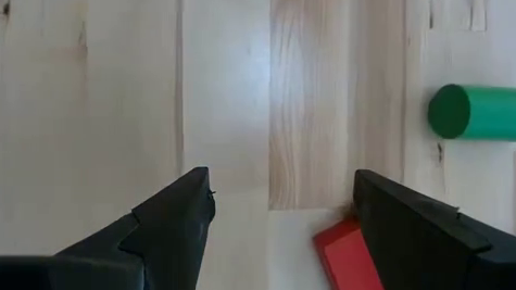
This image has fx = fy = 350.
**Question:** sideways offset the green cylinder near (x=498, y=113) vs gripper
No need to be exact.
**Answer:** 113 mm right

**Question:** Depth of the green cylinder near (x=498, y=113) from the viewer? No need to be exact.
**Answer:** 176 mm

